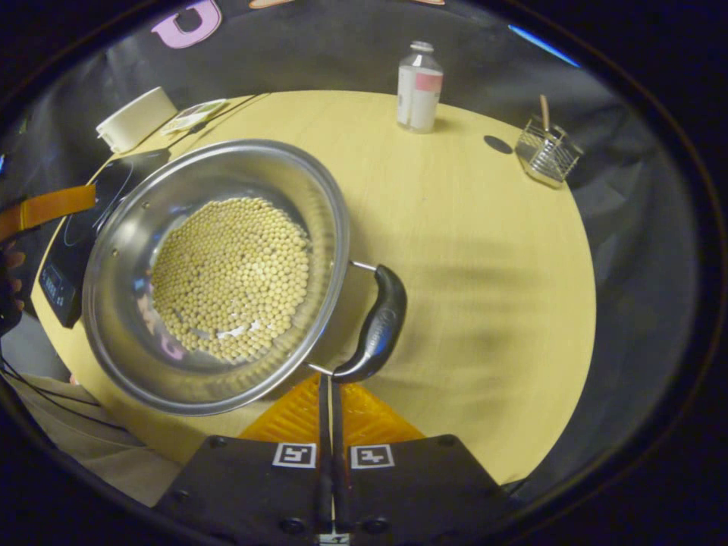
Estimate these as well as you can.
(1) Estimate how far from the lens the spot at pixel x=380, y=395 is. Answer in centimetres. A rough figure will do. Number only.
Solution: 17
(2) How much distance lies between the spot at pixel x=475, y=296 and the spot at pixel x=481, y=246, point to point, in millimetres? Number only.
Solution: 64
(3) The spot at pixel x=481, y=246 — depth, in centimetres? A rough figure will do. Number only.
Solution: 24
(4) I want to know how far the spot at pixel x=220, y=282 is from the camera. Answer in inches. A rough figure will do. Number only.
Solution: 7
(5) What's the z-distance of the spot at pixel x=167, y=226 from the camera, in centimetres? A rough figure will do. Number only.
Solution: 20
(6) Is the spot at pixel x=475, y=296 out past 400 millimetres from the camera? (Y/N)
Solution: N.
